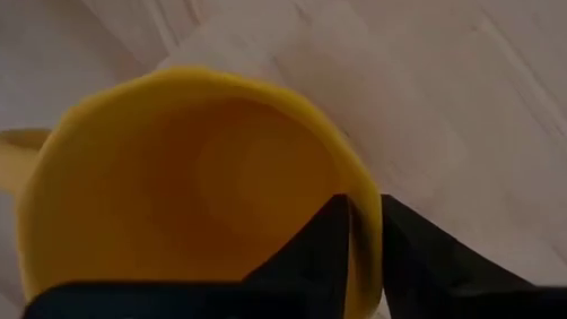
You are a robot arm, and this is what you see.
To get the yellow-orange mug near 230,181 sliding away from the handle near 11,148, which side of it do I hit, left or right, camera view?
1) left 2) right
1
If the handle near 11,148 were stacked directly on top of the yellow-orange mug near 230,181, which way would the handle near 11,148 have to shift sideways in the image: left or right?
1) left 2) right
2
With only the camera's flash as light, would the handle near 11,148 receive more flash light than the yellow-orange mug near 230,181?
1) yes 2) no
1
